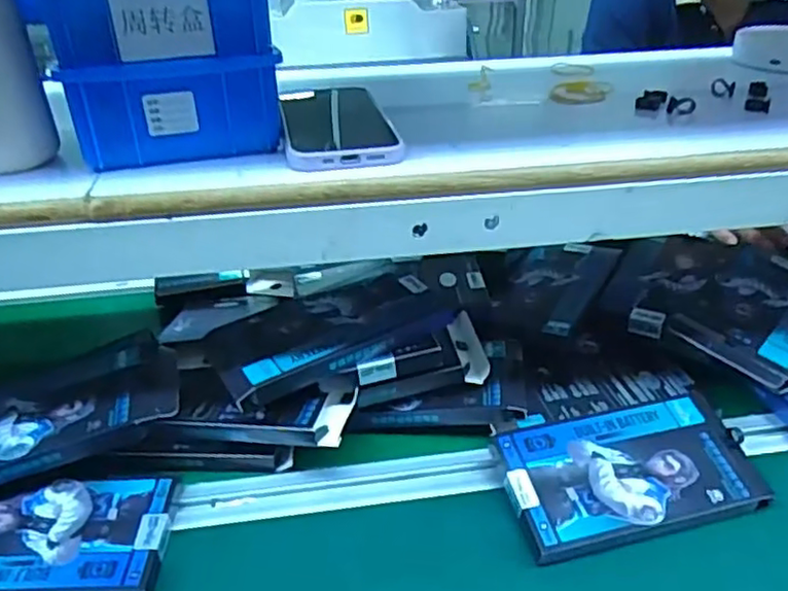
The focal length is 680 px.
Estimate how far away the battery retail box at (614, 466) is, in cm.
49.1
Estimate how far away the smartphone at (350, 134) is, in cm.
48.0
